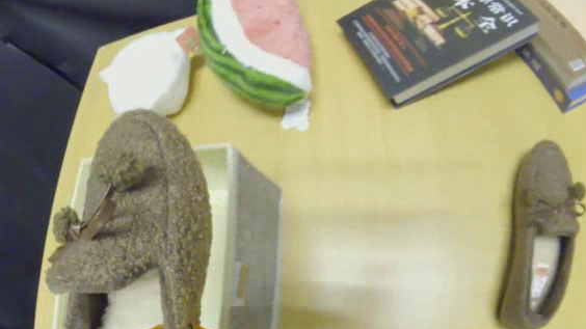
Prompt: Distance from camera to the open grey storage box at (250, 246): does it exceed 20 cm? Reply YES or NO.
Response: YES.

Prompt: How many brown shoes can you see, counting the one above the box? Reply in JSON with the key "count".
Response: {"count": 2}

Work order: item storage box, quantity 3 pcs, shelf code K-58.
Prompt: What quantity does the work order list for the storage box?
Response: The work order lists a quantity of 3 pcs.

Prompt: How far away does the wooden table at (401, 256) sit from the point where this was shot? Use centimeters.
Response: 37

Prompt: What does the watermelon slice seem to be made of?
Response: Soft plush fabric

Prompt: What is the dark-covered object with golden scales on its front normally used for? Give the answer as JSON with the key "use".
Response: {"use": "reading"}

